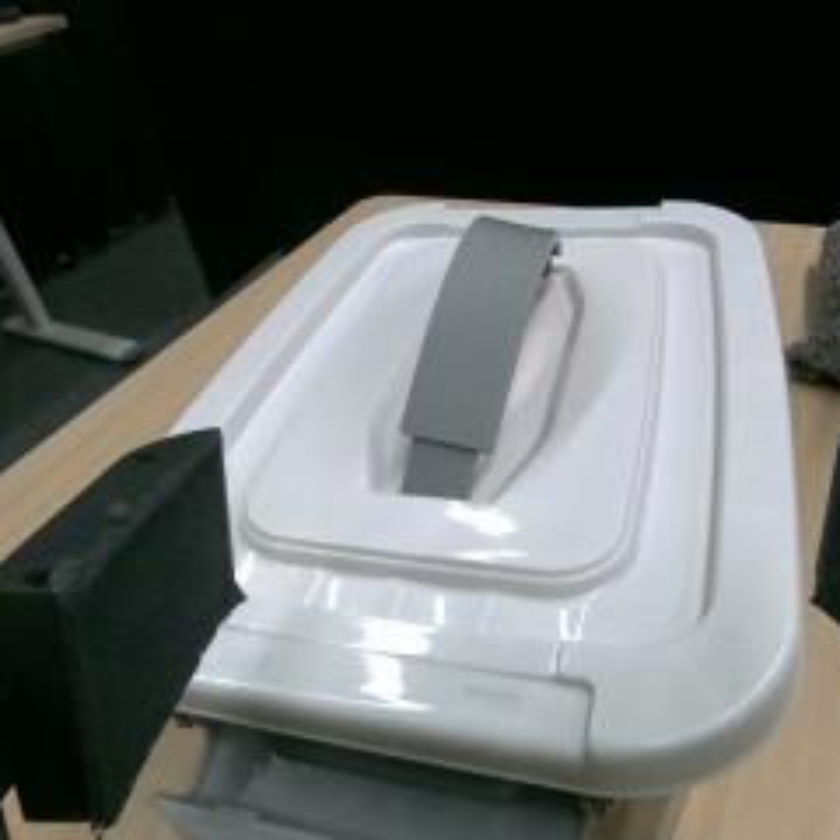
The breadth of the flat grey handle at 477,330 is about 2.3 cm.
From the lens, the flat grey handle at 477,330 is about 19.2 cm away.
